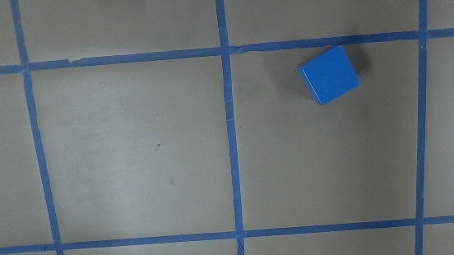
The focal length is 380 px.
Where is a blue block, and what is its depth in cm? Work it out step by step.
Pixel: (329, 74)
Edge pixels: (308, 87), (350, 64)
Span in the image = √((350 - 308)² + (87 - 64)²) = 48 px
True span ≈ 5.1 cm
Depth = focal length · true span / span in the image = 380 · 5.1 / 48 = 40.4 cm
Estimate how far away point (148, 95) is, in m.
0.474
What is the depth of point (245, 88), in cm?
47.2
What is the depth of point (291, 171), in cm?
49.4
